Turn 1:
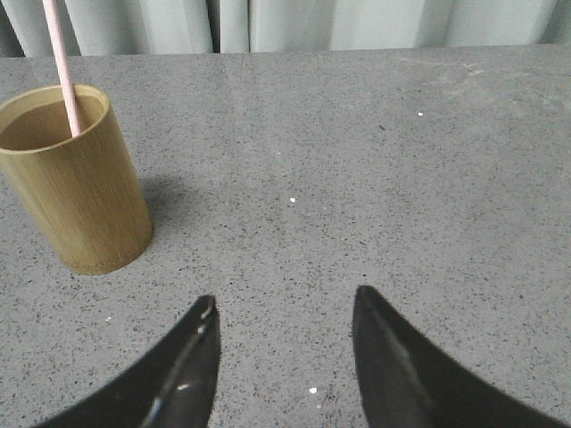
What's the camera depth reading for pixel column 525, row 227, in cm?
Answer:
38.5 cm
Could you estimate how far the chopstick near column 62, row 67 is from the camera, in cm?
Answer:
31.4 cm
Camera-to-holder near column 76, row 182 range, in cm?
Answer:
28.9 cm
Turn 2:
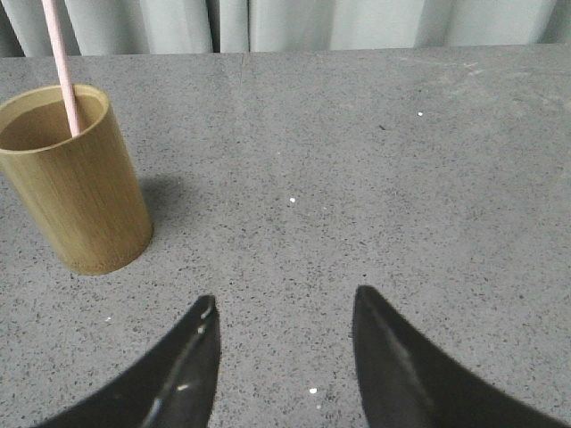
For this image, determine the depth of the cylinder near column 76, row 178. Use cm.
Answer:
28.7 cm
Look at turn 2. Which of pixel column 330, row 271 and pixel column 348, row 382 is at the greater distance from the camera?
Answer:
pixel column 330, row 271
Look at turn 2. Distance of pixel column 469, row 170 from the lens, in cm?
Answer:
43.9 cm
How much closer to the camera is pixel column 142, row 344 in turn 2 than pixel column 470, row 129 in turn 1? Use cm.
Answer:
17.4 cm
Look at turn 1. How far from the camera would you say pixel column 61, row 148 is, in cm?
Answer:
27.1 cm
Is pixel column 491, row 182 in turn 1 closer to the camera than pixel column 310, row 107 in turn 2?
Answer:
yes
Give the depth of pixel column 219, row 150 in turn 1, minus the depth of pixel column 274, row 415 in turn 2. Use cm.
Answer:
19.2 cm
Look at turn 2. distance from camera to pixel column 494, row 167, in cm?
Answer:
44.2 cm
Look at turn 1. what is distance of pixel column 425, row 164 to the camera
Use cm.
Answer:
44.8 cm
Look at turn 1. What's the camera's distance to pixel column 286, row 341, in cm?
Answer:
31.3 cm
